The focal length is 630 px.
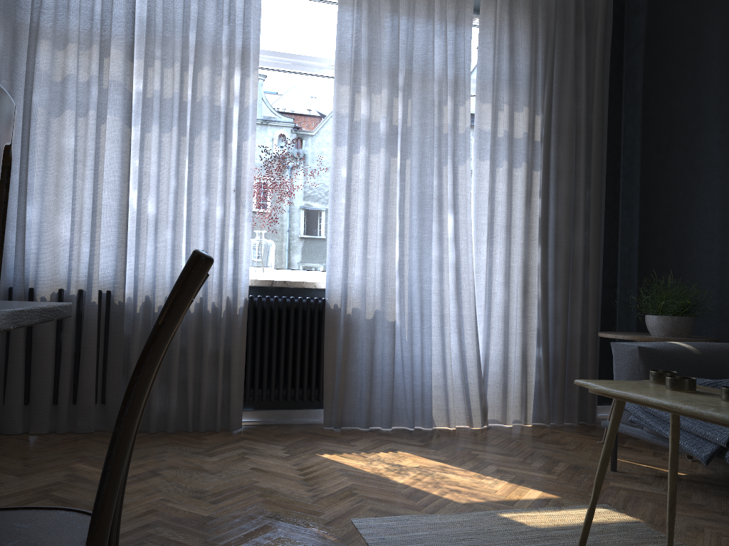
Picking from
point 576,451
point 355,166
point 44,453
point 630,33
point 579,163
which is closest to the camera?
point 44,453

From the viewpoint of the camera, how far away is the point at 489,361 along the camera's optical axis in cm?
382

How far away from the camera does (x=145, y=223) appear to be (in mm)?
3309

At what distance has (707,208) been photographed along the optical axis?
360 centimetres

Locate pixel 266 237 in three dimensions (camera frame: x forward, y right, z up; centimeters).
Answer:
(390, -61, 28)

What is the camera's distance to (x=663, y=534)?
209 centimetres

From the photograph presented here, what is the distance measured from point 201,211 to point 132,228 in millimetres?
371

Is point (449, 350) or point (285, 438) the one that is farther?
point (449, 350)

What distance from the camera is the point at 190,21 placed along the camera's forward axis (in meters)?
3.42

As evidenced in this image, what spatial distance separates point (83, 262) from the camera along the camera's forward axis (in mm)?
3309

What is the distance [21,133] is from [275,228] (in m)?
1.45

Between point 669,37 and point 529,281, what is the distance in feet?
5.78

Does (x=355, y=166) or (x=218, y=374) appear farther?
(x=355, y=166)

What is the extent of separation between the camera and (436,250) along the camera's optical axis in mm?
3750

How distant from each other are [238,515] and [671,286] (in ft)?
8.66

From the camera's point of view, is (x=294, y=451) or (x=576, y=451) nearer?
(x=294, y=451)

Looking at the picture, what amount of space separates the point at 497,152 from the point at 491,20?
828 millimetres

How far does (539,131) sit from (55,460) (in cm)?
320

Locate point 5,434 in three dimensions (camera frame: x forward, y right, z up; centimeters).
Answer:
(315, -179, -75)

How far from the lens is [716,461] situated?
2.30m

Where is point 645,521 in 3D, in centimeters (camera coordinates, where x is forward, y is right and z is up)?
(223, 99, -84)

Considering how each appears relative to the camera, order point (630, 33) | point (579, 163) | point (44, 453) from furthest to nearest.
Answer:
point (630, 33), point (579, 163), point (44, 453)

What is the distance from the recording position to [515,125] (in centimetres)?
389
